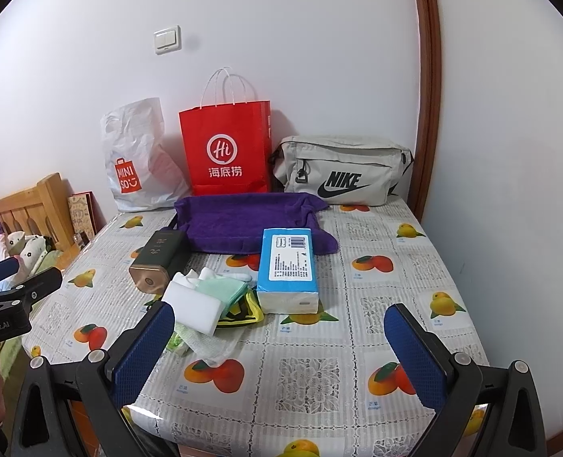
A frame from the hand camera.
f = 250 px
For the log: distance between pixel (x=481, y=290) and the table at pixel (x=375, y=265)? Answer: 12.2 in
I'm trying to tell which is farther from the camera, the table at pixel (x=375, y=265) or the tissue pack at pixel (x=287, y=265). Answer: the table
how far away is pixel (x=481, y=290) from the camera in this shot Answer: 17.3 in
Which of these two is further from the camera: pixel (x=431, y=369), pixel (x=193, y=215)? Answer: pixel (x=193, y=215)
